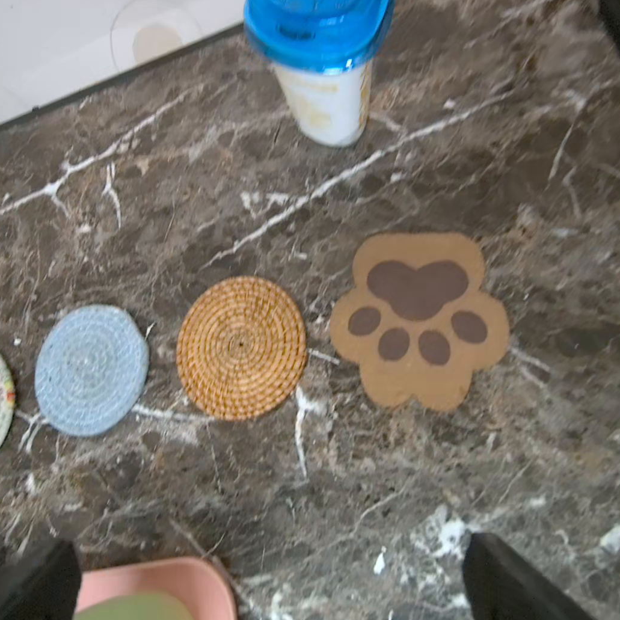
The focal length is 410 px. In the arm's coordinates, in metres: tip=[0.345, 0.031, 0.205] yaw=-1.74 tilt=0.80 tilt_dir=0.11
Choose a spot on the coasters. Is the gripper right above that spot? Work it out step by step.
Coasters: at (241, 347)
Where the gripper would land: (345, 494)
Error right in the picture ≈ -0.074 m
Error up in the picture ≈ 0.099 m
Picture right, in the arm's axes = (cos(yaw), sin(yaw)) = (cos(-1.74), sin(-1.74)) = (-0.168, -0.986)
Picture up, in the arm's axes = (-sin(yaw), cos(yaw)) = (0.986, -0.168)
Move = error right × picture right + error up × picture up = -0.074 × (-0.168, -0.986) + 0.099 × (0.986, -0.168) = (0.110, 0.056) m
Goal = tip + move = (0.345, 0.031) + (0.110, 0.056) = (0.455, 0.087) m
Distance to move = √(0.110² + 0.056²) = 0.123 m
Lined up (within 0.02 m)? 0.123 ≥ 0.02, so no
